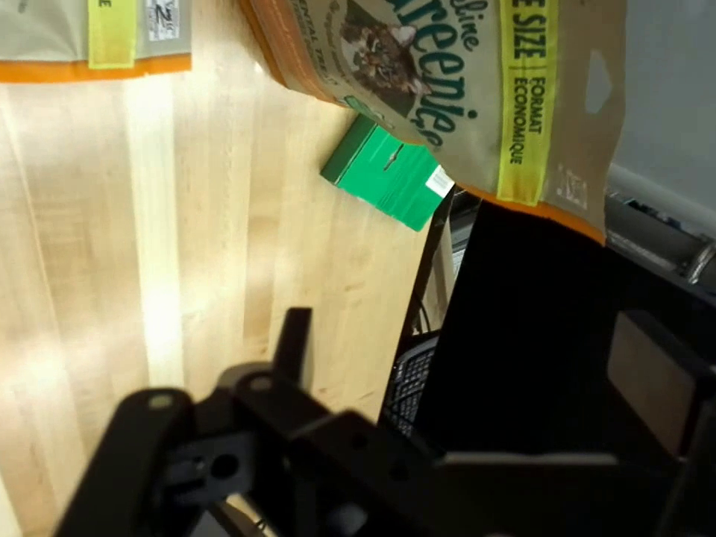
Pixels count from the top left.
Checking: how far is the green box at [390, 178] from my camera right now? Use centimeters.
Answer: Somewhere near 43.7 centimeters.
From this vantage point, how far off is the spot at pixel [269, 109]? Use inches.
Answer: Around 14.1 inches.
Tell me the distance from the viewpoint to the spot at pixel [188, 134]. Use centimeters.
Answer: 33.1 centimeters, roughly.
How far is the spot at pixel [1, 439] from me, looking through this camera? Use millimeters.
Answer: That's 362 millimeters.
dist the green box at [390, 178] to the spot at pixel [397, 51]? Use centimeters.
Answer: Roughly 20.9 centimeters.
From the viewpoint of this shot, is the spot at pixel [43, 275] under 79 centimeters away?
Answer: yes
